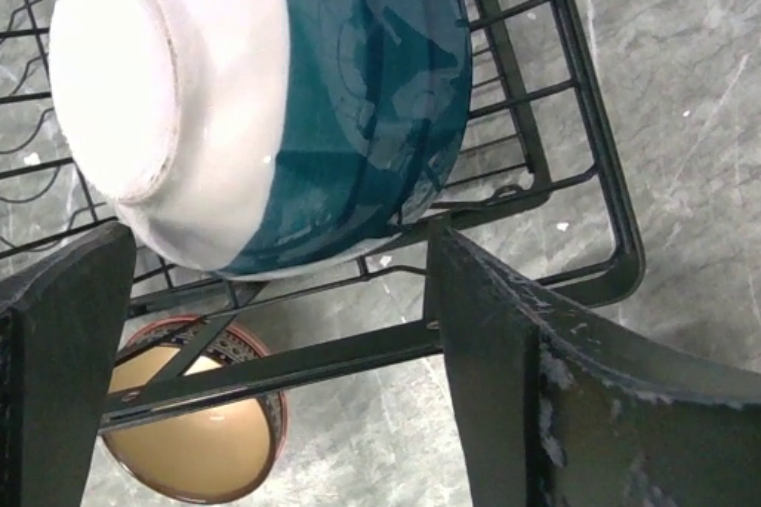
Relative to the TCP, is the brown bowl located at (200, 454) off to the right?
no

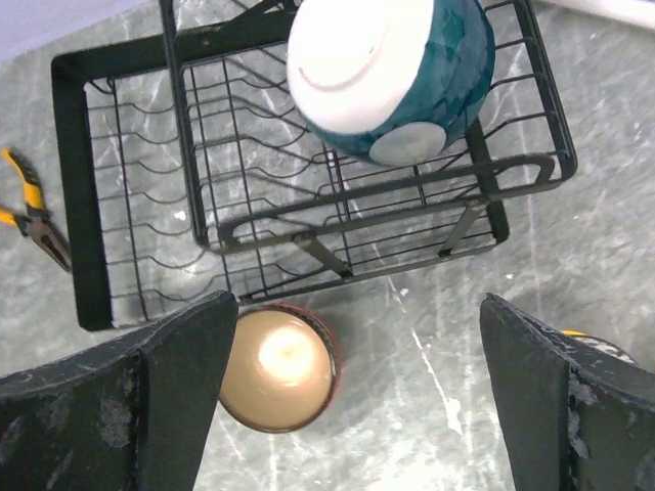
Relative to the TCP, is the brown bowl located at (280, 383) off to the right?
no

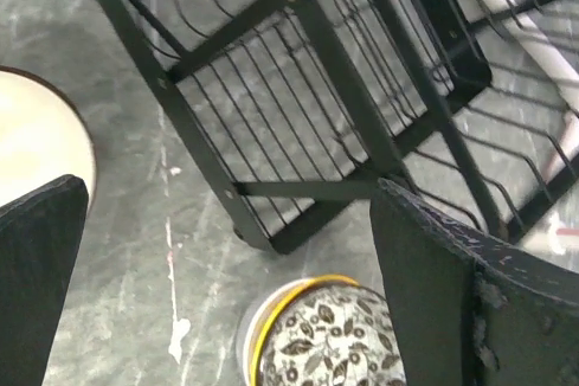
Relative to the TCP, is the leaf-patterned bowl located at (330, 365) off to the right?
yes

